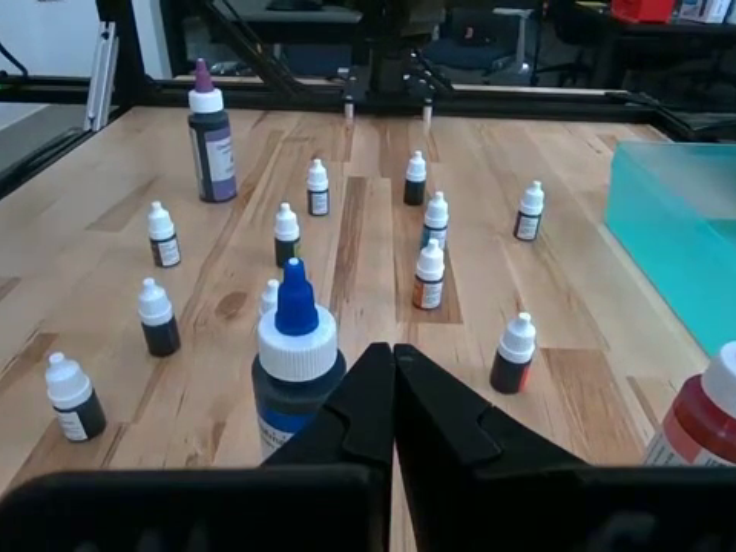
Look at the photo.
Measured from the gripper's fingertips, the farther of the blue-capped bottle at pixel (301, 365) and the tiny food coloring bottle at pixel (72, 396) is the tiny food coloring bottle.
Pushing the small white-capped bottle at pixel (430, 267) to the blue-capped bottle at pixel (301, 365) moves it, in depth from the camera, closer
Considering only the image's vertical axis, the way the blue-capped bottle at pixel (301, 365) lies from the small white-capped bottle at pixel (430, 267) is down.
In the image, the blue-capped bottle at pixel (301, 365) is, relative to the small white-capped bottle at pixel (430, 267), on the left.
